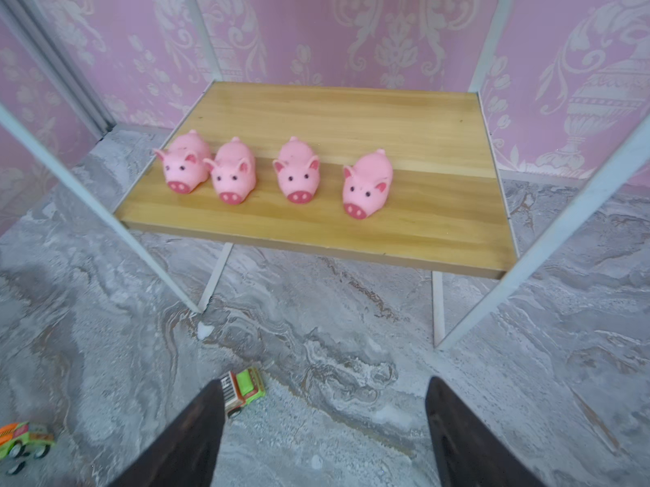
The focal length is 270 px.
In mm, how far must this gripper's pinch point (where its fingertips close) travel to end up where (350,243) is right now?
105

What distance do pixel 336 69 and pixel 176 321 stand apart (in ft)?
1.292

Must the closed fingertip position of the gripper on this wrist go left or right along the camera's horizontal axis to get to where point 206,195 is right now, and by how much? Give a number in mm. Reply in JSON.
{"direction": "left", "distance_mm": 94}

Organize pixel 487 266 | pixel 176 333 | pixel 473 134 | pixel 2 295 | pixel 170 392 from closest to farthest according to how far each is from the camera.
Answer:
pixel 487 266 < pixel 473 134 < pixel 170 392 < pixel 176 333 < pixel 2 295

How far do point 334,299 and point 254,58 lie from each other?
1.203 ft

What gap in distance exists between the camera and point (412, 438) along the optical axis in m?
0.262

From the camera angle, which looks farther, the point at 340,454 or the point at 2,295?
the point at 2,295

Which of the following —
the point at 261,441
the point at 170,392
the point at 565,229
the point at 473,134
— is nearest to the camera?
the point at 565,229

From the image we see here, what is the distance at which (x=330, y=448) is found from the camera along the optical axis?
0.851ft

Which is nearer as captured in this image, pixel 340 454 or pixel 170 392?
pixel 340 454

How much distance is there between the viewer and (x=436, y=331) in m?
0.313

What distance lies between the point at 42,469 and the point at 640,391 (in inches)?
22.90

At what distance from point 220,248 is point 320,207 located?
0.236 meters

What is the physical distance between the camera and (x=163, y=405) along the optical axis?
0.930 feet

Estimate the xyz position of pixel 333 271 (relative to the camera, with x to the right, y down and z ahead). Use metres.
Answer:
(0.011, 0.034, 0.361)

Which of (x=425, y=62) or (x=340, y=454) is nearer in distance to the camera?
(x=340, y=454)

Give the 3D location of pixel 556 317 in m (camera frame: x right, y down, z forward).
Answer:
(0.264, 0.079, 0.318)

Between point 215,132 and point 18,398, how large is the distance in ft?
1.118

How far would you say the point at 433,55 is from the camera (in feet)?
1.195

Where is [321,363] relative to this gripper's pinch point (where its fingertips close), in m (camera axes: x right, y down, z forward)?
(-0.003, 0.072, 0.204)

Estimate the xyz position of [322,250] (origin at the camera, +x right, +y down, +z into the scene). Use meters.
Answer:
(-0.002, 0.004, 0.189)

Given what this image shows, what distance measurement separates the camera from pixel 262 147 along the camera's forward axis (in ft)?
0.808

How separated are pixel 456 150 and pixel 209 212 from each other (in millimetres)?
208

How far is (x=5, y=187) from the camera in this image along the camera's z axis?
468mm

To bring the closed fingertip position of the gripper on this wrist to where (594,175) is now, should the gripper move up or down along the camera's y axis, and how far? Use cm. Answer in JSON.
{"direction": "up", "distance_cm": 7.5}

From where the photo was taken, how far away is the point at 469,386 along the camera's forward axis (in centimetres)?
28.3

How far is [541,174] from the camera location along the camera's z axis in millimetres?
443
